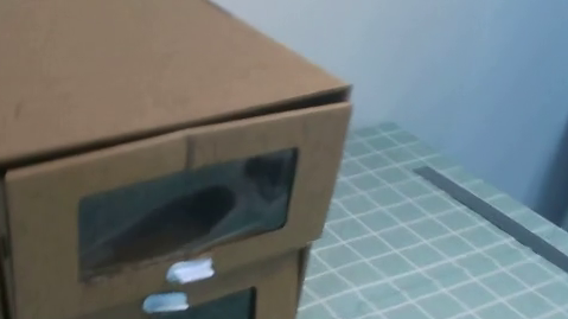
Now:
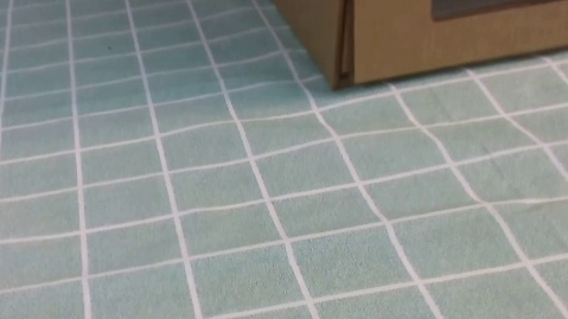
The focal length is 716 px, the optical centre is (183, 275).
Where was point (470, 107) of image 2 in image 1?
out of view
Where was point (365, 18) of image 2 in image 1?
out of view
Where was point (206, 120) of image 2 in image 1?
out of view
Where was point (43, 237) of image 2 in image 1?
out of view
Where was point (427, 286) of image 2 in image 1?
out of view
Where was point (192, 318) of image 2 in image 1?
out of view
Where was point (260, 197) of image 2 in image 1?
out of view
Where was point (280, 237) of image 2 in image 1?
out of view
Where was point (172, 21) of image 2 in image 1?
out of view
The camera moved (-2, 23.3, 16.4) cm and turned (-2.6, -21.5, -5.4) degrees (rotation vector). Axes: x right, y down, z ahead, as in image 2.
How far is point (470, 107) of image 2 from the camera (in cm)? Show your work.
In image 1: out of view, so can't triangulate
Depth by eye ≈ 40.5 cm
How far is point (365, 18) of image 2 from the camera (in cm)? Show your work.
In image 1: out of view, so can't triangulate
Depth by eye ≈ 40.2 cm
